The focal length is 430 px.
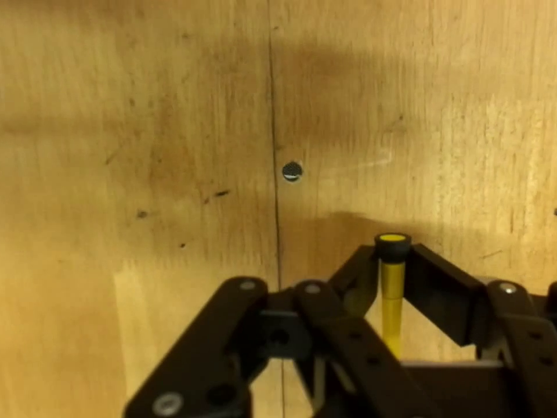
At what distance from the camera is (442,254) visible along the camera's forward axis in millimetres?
198

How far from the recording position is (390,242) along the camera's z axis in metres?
0.159

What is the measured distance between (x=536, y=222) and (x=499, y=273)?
0.030 m

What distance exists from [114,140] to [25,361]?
114 millimetres

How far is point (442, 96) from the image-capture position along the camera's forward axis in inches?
7.23

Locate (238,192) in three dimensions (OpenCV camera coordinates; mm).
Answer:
(-17, -7, 192)

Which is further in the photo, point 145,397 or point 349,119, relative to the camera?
point 349,119

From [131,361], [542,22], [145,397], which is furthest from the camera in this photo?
[131,361]

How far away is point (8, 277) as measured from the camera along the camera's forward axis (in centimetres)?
20.0

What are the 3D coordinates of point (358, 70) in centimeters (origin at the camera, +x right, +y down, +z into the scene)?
(3.4, -6.0, 18.1)

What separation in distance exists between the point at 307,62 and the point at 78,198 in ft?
0.376

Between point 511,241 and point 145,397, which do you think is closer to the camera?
point 145,397

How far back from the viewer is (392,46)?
0.180 meters

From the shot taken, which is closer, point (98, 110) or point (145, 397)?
point (145, 397)

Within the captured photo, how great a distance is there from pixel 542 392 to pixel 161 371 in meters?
0.074

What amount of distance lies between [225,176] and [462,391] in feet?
0.434

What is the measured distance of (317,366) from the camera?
0.349 feet

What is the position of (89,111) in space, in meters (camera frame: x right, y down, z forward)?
(-0.078, -0.041, 0.185)

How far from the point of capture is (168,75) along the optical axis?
0.182 m

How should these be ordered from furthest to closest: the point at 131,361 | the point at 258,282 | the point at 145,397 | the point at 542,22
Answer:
the point at 131,361, the point at 542,22, the point at 258,282, the point at 145,397

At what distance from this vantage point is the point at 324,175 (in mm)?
190

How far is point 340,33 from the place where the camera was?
0.179 m

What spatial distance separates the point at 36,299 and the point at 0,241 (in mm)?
30
